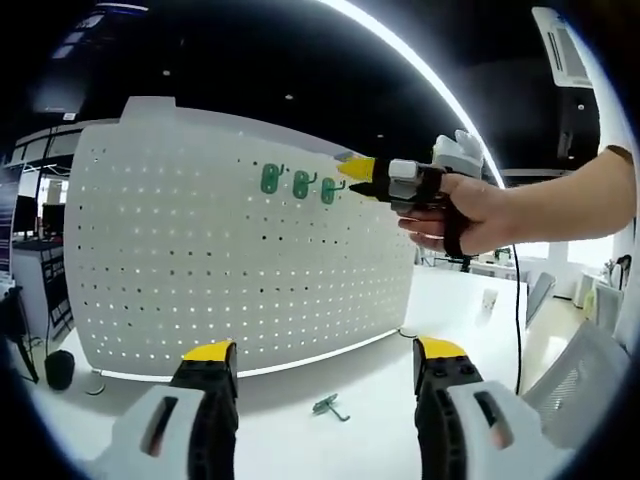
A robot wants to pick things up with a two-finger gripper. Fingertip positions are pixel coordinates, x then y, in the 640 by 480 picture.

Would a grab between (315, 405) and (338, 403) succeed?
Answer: No

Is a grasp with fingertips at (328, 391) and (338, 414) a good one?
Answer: Yes

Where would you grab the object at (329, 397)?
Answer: [[316, 400], [338, 407]]

